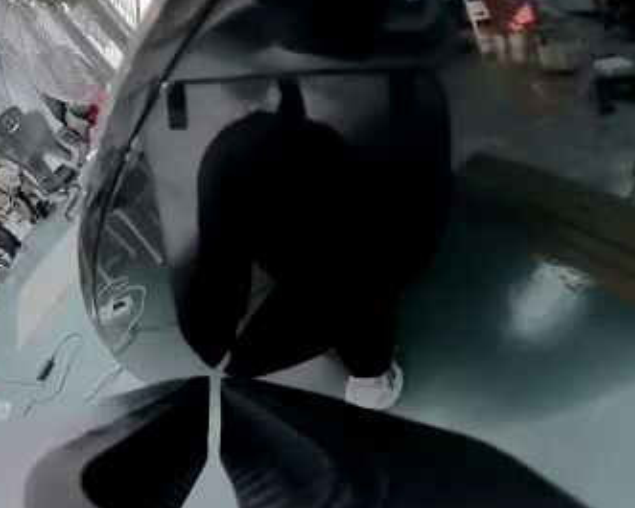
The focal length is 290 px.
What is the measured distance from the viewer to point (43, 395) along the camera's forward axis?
2.949ft

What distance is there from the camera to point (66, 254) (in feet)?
5.688

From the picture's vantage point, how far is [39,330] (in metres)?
1.239

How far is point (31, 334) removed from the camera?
124.2 centimetres
